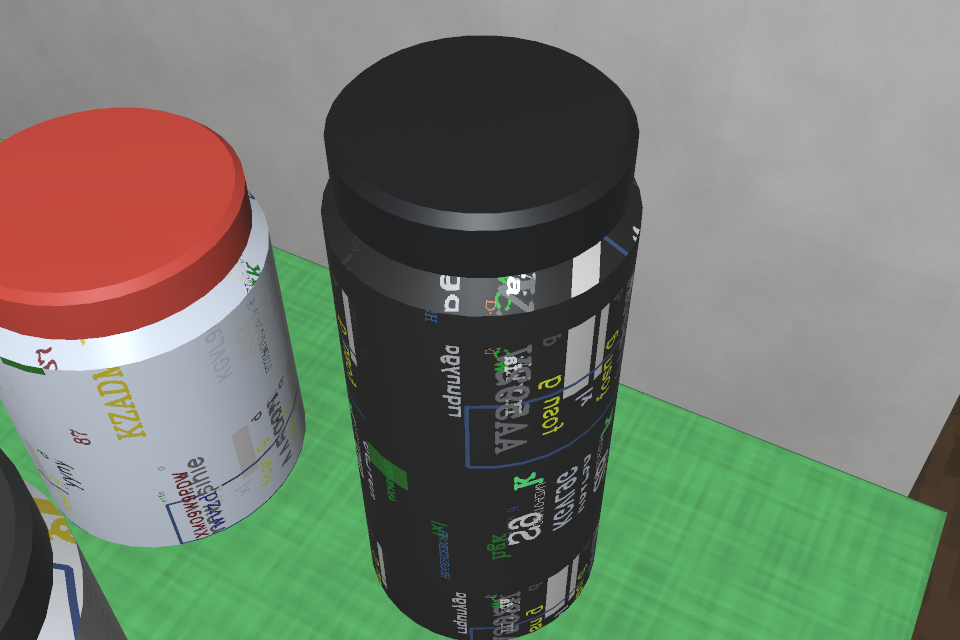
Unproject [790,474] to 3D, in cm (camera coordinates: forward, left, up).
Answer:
(32.3, -9.3, -4.6)

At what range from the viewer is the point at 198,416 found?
0.268 metres

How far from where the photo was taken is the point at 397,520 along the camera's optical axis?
0.251 metres

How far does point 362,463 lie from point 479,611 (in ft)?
0.165

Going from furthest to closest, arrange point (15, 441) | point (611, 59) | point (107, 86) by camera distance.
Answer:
1. point (107, 86)
2. point (611, 59)
3. point (15, 441)

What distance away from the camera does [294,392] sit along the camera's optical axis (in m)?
0.309

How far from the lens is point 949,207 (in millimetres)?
463

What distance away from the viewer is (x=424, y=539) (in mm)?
249

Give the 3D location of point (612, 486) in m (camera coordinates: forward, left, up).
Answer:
(0.320, -0.039, -0.050)

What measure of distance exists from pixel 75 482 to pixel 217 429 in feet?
0.136

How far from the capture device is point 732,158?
50.1 cm

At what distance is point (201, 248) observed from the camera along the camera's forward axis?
0.800 ft

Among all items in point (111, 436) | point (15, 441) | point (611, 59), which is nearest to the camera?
point (111, 436)

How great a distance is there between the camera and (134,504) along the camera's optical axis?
28.4cm

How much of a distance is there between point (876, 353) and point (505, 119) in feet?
1.297

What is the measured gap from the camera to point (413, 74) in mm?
205

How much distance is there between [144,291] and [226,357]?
3.2cm

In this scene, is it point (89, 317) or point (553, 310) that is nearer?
point (553, 310)

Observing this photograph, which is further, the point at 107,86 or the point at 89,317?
the point at 107,86

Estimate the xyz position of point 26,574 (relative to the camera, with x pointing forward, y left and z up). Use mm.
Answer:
(163, 69, -39)

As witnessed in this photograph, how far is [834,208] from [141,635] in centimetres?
35.2

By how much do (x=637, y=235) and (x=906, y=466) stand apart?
43.5cm
